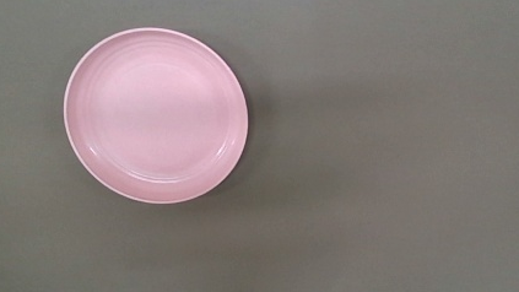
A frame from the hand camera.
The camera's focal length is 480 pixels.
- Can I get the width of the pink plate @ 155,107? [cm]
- 19.6 centimetres
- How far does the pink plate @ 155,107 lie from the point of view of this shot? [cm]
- 53.8 centimetres
